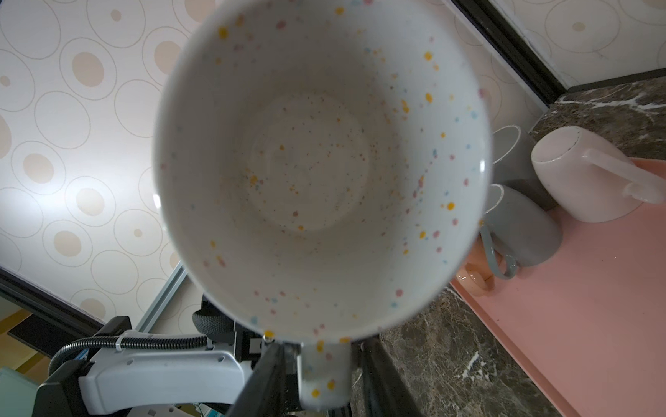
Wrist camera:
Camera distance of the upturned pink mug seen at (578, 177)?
The distance between the camera and the upturned pink mug seen at (578, 177) comes out to 31.0 cm.
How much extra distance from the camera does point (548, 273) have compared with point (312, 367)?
Point (548, 273) sits deeper in the scene than point (312, 367), by 27.1 cm.
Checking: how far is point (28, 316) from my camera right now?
The range from the camera to point (28, 316) is 59.9 cm.
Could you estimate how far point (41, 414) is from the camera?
In this image, the depth of point (41, 414) is roughly 22.2 cm.
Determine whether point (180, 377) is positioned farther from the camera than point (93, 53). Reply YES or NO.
NO.
